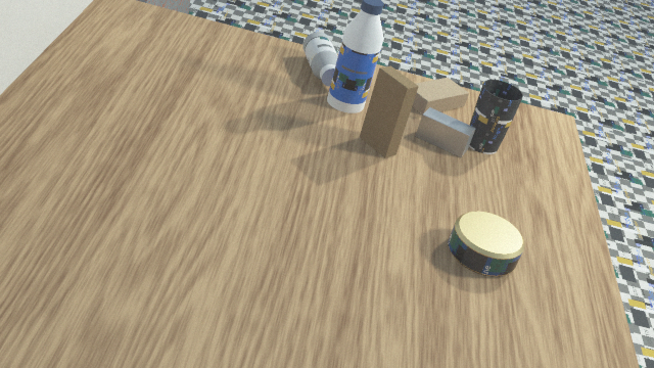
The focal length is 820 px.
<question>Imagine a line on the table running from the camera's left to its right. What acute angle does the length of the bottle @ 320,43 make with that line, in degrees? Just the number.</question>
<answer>77</answer>
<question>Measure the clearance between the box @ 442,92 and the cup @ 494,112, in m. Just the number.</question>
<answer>0.065</answer>
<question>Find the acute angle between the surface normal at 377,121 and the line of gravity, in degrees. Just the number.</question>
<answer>90</answer>
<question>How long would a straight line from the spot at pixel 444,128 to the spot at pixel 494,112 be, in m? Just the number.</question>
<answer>0.072</answer>
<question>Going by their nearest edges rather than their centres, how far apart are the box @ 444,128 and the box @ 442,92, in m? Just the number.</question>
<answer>0.041</answer>
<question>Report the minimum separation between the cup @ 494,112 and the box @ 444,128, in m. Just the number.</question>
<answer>0.008</answer>
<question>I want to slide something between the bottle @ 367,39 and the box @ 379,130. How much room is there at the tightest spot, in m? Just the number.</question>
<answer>0.055</answer>
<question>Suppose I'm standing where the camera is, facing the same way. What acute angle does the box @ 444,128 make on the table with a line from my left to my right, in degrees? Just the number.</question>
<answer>28</answer>
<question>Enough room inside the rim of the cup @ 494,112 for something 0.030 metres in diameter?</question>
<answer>yes</answer>
